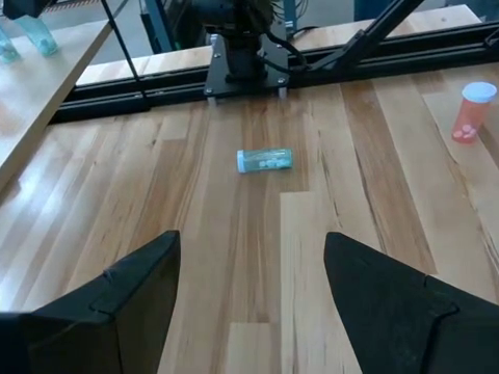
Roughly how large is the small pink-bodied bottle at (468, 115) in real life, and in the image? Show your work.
True span ≈ 6.6 cm
Endpoints: (457, 142), (484, 82)
Apparent span = √((484 - 457)² + (142 - 82)²) = 66 px
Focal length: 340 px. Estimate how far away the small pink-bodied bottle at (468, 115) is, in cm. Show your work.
Depth = focal length × true span / apparent span = 340 × 6.6 / 66 = 34.0 cm
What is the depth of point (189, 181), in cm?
42.1
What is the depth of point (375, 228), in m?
0.32
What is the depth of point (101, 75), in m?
0.64
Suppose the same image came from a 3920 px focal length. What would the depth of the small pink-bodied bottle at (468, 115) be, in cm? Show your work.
Depth = focal length × true span / apparent span = 3920 × 6.6 / 66 = 392.0 cm
